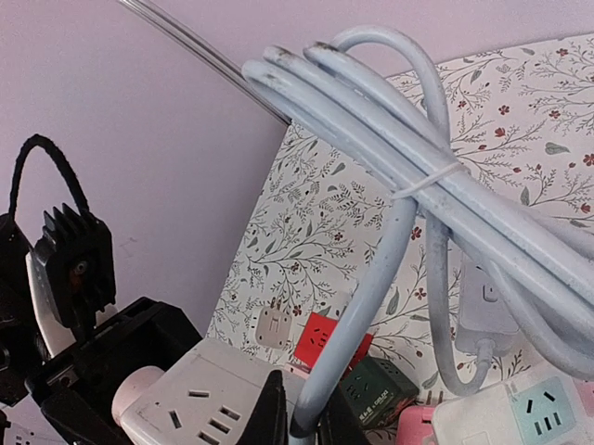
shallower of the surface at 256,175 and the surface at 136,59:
The surface at 136,59
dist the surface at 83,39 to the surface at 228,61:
34.0 centimeters
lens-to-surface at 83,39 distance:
46.5 centimeters
